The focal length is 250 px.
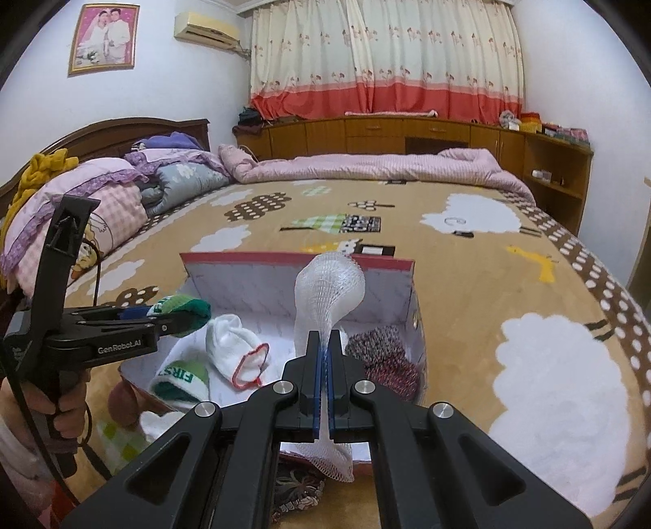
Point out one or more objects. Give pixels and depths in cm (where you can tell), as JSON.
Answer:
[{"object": "open white cardboard box", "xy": [261, 285], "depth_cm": 27.8}, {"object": "matching sock", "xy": [179, 379], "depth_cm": 18.2}, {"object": "pink quilt", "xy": [366, 167], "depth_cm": 95.0}, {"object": "white foam net sleeve", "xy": [326, 293]}]

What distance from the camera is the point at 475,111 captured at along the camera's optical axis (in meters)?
1.75

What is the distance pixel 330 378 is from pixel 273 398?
0.02 m

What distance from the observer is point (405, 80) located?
5.797 ft

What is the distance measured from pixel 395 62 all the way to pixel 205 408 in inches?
106.70

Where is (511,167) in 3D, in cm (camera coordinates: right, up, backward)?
(154.2, 88.3, -152.1)

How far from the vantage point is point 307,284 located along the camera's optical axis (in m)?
0.14

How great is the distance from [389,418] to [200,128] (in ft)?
7.77

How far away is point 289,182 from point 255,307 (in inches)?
33.35

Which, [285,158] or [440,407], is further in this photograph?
[285,158]

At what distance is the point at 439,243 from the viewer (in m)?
0.44

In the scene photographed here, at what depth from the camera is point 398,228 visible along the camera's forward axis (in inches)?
20.31

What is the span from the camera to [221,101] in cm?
188.5

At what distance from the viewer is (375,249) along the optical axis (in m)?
0.45

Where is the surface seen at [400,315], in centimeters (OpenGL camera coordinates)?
(7.8, -4.5, -25.4)

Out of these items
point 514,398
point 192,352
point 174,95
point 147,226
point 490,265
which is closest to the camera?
point 514,398

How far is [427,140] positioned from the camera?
1.85 m

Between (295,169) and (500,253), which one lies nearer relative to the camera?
(500,253)
